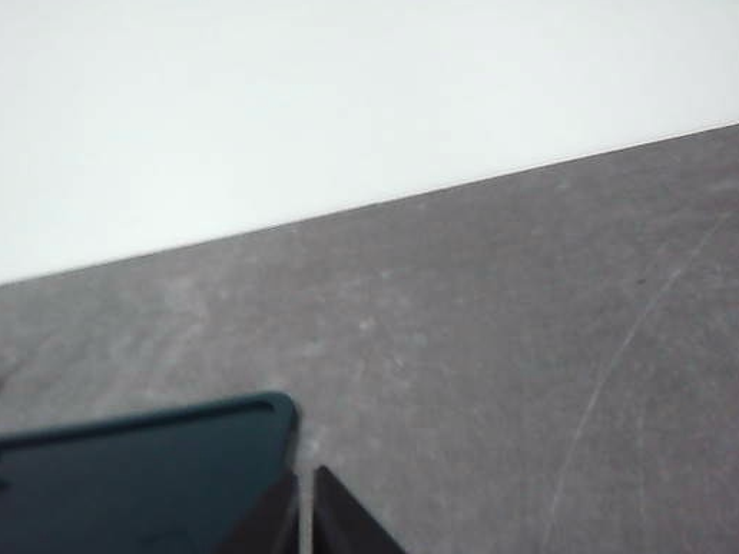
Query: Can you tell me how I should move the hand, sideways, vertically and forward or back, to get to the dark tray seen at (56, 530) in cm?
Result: left: 13.6 centimetres, down: 15.8 centimetres, forward: 19.0 centimetres
